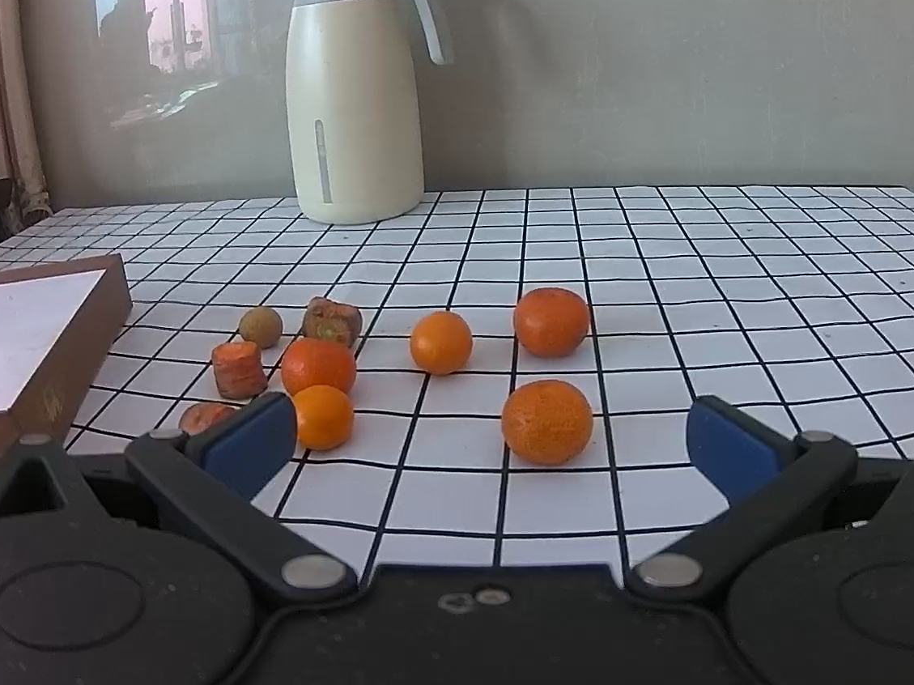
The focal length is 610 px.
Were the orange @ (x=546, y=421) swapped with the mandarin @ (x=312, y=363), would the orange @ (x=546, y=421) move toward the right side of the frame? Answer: no
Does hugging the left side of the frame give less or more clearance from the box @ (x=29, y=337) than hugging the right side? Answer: less
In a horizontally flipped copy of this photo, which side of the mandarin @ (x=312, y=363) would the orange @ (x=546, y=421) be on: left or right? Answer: left
